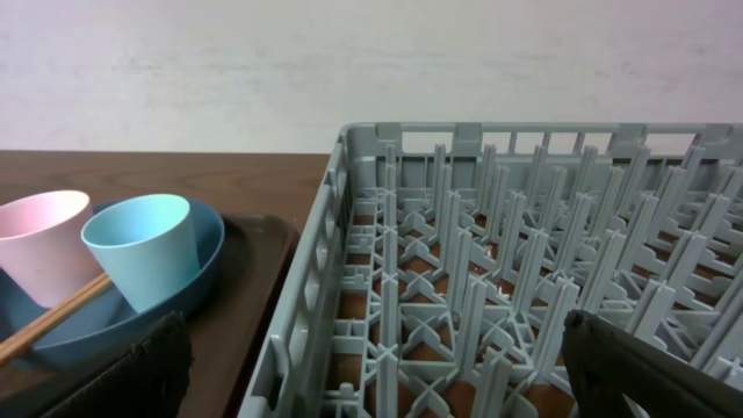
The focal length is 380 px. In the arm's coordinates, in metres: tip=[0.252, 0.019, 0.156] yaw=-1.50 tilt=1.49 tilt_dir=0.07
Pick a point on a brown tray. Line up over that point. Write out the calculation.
Brown tray: pixel (228, 323)
Where the gripper would land: below the image
Error right in the image: about -0.127 m
Error up in the image: about 0.164 m
Image right, in the arm's axes = (cos(yaw), sin(yaw)) = (cos(-1.50), sin(-1.50)) = (0.071, -0.997)
Image up, in the arm's axes = (-sin(yaw), cos(yaw)) = (0.997, 0.071)
Move = error right * image right + error up * image up = -0.127 * (0.071, -0.997) + 0.164 * (0.997, 0.071) = (0.154, 0.138) m
Target = tip + move = (0.252, 0.019) + (0.154, 0.138) = (0.406, 0.157) m
Distance to move = sqrt(0.154^2 + 0.138^2) = 0.207 m
Lined up before moving (within 0.02 m)? 0.207 >= 0.02, so no
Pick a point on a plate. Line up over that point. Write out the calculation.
Plate: pixel (105, 312)
Where the gripper would land: below the image
Error right in the image: about -0.233 m
Error up in the image: about 0.169 m
Image right, in the arm's axes = (cos(yaw), sin(yaw)) = (cos(-1.50), sin(-1.50)) = (0.071, -0.997)
Image up, in the arm's axes = (-sin(yaw), cos(yaw)) = (0.997, 0.071)
Move = error right * image right + error up * image up = -0.233 * (0.071, -0.997) + 0.169 * (0.997, 0.071) = (0.152, 0.244) m
Target = tip + move = (0.252, 0.019) + (0.152, 0.244) = (0.404, 0.263) m
Distance to move = sqrt(0.152^2 + 0.244^2) = 0.287 m
Lined up before moving (within 0.02 m)? 0.287 >= 0.02, so no
